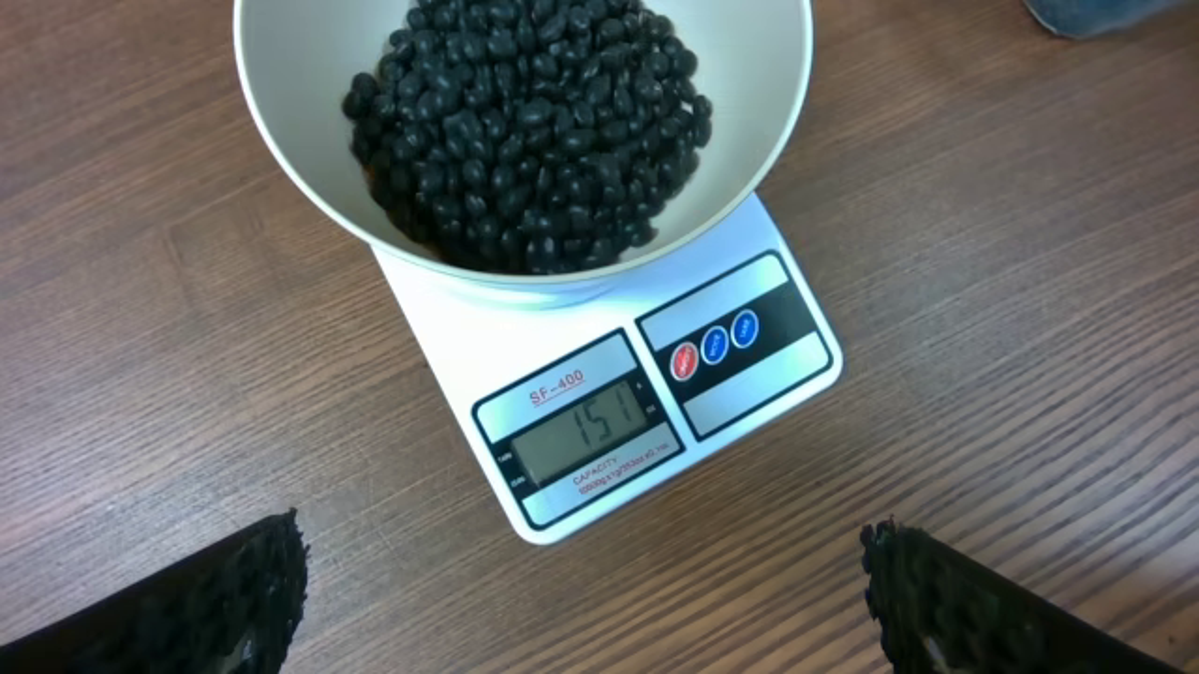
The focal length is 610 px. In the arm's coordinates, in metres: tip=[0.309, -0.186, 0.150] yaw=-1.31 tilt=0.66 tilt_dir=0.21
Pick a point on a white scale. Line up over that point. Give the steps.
White scale: at (609, 386)
Going straight down, the gripper lands at: (582, 500)
Offset right in the image ≈ 0.010 m
Offset up in the image ≈ 0.044 m
Image right, in the arm's axes = (cos(yaw), sin(yaw)) = (cos(-1.31), sin(-1.31)) = (0.258, -0.966)
Image up, in the arm's axes = (-sin(yaw), cos(yaw)) = (0.966, 0.258)
Move = offset right · image right + offset up · image up = 0.010 · (0.258, -0.966) + 0.044 · (0.966, 0.258) = (0.045, 0.002) m
New position = tip + move = (0.309, -0.186) + (0.045, 0.002) = (0.354, -0.184) m
Distance to move = √(0.045² + 0.002²) = 0.045 m
Lined up to begin with (within 0.02 m)? 0.045 ≥ 0.02, so no
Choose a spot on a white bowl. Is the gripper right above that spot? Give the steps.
White bowl: at (306, 40)
Going straight down, the gripper lands at: (582, 500)
Offset right in the image ≈ -0.095 m
Offset up in the image ≈ 0.151 m
Image right, in the arm's axes = (cos(yaw), sin(yaw)) = (cos(-1.31), sin(-1.31)) = (0.258, -0.966)
Image up, in the arm's axes = (-sin(yaw), cos(yaw)) = (0.966, 0.258)
Move = offset right · image right + offset up · image up = -0.095 · (0.258, -0.966) + 0.151 · (0.966, 0.258) = (0.121, 0.131) m
New position = tip + move = (0.309, -0.186) + (0.121, 0.131) = (0.430, -0.055) m
Distance to move = √(0.121² + 0.131²) = 0.178 m
Lined up (within 0.02 m)? 0.178 ≥ 0.02, so no
